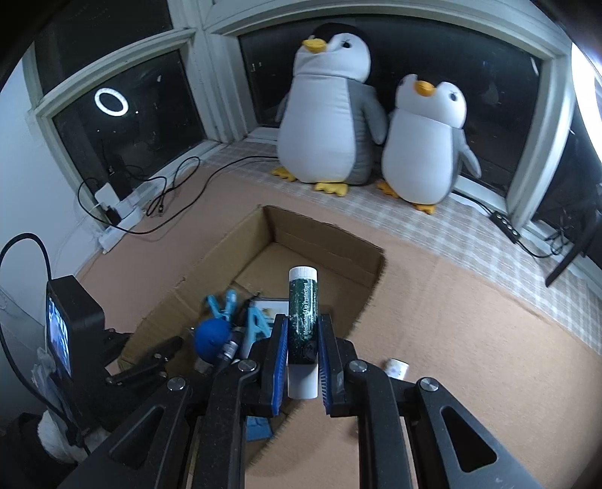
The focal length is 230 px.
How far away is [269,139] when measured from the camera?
54.5 cm

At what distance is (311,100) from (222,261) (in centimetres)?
26.8

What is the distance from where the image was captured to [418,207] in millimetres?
332

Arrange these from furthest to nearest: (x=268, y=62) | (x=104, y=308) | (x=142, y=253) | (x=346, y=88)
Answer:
(x=268, y=62)
(x=142, y=253)
(x=104, y=308)
(x=346, y=88)

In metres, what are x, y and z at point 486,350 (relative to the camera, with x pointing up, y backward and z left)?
(-0.102, -0.188, -0.211)

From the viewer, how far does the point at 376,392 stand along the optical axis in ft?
0.208

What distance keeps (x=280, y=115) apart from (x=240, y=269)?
30.4cm

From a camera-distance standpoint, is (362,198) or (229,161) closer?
(362,198)

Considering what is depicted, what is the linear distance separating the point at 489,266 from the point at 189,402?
36.5 cm

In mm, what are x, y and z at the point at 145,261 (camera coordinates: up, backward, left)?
(0, -341, 276)

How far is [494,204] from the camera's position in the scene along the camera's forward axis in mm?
306

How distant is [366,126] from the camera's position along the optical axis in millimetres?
311

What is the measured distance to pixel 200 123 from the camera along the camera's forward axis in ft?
1.755

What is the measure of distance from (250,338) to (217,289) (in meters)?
0.096

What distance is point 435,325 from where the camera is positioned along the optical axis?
0.221 m

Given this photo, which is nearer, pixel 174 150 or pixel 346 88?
pixel 346 88

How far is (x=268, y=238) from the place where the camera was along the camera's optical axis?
31.1 cm

